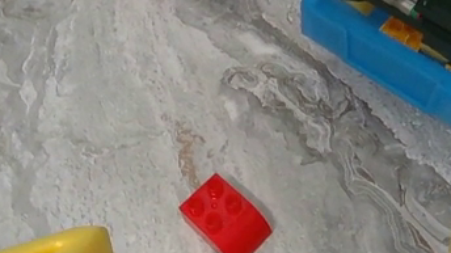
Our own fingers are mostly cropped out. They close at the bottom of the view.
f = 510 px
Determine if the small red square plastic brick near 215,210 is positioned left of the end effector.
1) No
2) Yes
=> 2)
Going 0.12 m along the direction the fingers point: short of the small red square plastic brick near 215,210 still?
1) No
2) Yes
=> 2)
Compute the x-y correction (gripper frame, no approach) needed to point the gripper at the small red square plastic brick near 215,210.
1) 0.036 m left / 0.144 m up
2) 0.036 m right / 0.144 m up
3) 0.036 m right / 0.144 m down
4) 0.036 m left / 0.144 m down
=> 4)
